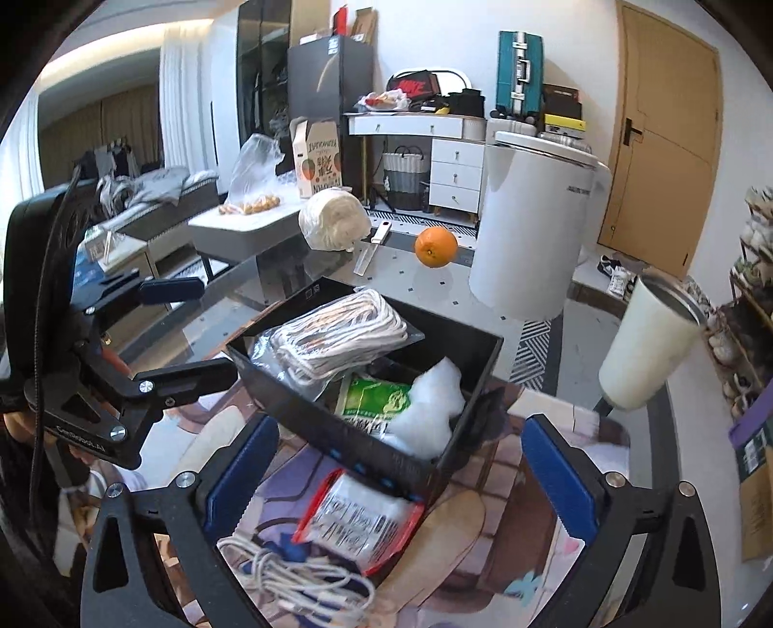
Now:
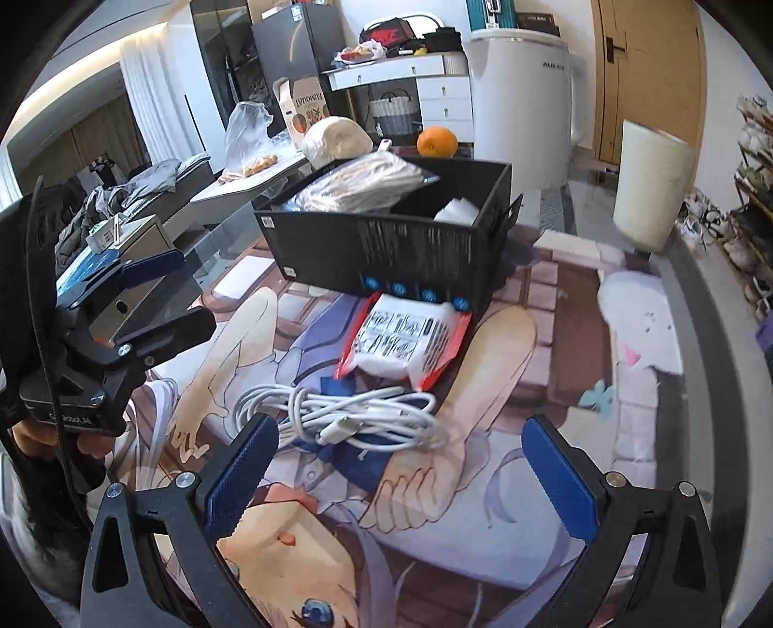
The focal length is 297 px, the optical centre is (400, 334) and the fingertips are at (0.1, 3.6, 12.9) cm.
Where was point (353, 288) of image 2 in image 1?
[318, 445]
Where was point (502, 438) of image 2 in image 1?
[429, 615]
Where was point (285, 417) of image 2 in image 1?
[247, 563]
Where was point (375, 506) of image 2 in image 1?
out of view
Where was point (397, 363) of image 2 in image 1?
[347, 554]
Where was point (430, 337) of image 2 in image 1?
[380, 535]
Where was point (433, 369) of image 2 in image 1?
[378, 560]
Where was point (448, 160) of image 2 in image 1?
[437, 316]
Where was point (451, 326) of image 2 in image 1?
[402, 523]
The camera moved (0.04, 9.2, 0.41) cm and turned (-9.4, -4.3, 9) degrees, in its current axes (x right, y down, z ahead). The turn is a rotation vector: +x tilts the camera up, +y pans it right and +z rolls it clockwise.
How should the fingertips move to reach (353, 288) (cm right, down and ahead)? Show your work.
Match in image 1: (318, 445)
Lens distortion: too large to triangulate
Depth: about 21.8 cm
Right of the camera = (x - centre x) * depth / focal length = (353 - 400) * 21.8 / 297 = -3.4 cm
Down from the camera = (y - centre y) * depth / focal length = (288 - 334) * 21.8 / 297 = -3.4 cm
Offset = (right, down, depth) - fingertips = (-3.4, -3.4, 21.8) - (0.1, 3.6, 12.9) = (-3.5, -7.0, 8.9) cm
If I closed now, would that point be between the fingertips? no
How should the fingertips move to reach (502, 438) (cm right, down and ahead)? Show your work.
Match in image 1: (429, 615)
Lens distortion: too large to triangulate
Depth: about 14.1 cm
Right of the camera: about 5.2 cm
Down from the camera: about 5.4 cm
Offset = (right, down, depth) - fingertips = (5.2, 5.4, 14.1) - (0.1, 3.6, 12.9) = (5.1, 1.8, 1.2) cm
If I closed now, would that point be between the fingertips? no
